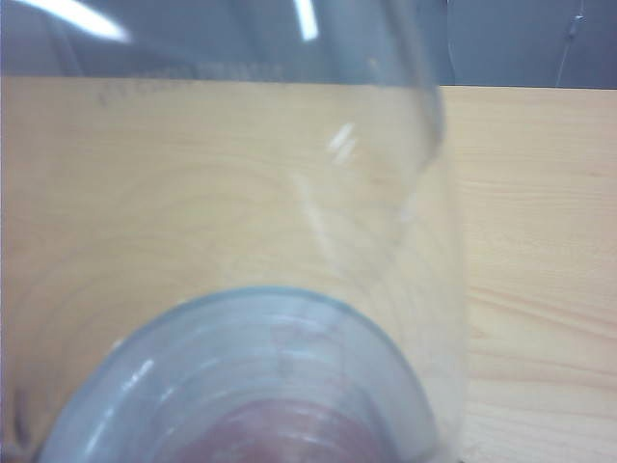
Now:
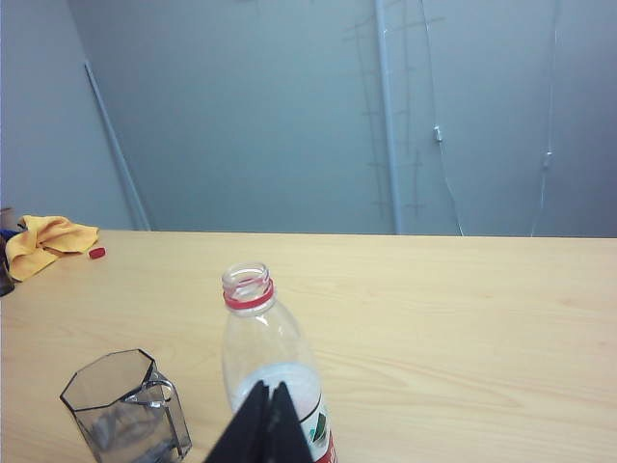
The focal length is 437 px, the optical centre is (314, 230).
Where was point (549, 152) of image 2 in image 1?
[578, 16]
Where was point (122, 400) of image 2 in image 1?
out of view
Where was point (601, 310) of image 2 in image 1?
out of view
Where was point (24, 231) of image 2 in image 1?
out of view
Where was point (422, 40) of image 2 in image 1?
out of view
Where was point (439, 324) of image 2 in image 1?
[523, 218]
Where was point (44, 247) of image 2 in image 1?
out of view
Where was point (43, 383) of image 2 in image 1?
out of view
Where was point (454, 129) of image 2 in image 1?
out of view
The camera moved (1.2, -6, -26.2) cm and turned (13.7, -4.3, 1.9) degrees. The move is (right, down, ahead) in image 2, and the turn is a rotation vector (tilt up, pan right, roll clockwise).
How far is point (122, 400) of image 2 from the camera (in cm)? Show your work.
Match in image 1: out of view, so can't triangulate
Depth ~ 36.9 cm
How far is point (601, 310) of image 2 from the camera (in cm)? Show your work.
Match in image 1: out of view, so can't triangulate
Depth ~ 52.4 cm
